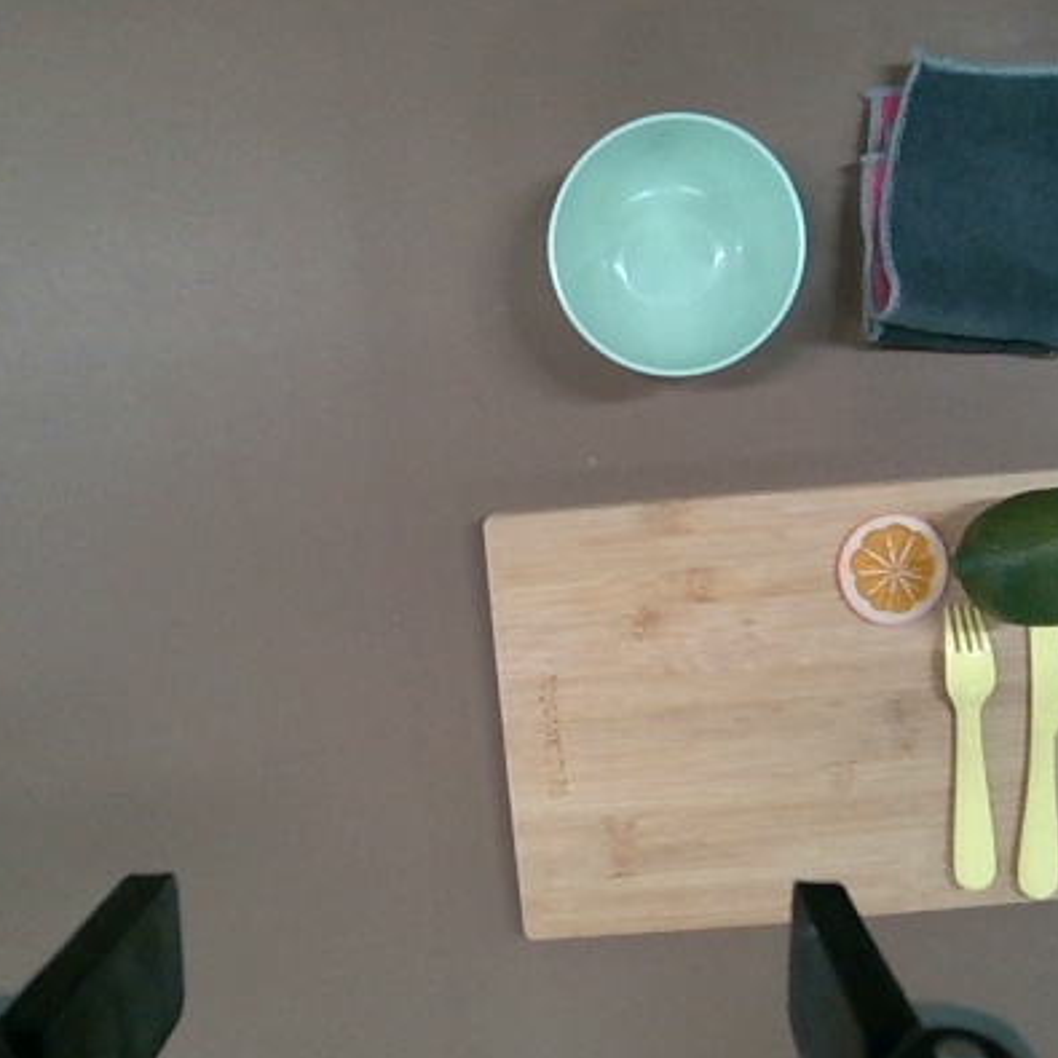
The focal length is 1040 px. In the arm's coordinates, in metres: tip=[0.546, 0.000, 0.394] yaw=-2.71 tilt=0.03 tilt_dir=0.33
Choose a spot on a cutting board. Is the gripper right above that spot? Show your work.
Cutting board: at (721, 740)
Spot straight below the gripper: (557, 560)
Error right in the image: about 0.088 m
Error up in the image: about -0.099 m
Image right, in the arm's axes = (cos(yaw), sin(yaw)) = (cos(-2.71), sin(-2.71)) = (-0.908, -0.418)
Image up, in the arm's axes = (-sin(yaw), cos(yaw)) = (0.418, -0.908)
Move = error right * image right + error up * image up = 0.088 * (-0.908, -0.418) + (-0.099) * (0.418, -0.908) = (-0.121, 0.053) m
New position = tip + move = (0.546, 0.000) + (-0.121, 0.053) = (0.425, 0.053) m
Distance to move = sqrt((-0.121)^2 + 0.053^2) = 0.132 m
Lined up (within 0.02 m)? 0.132 >= 0.02, so no
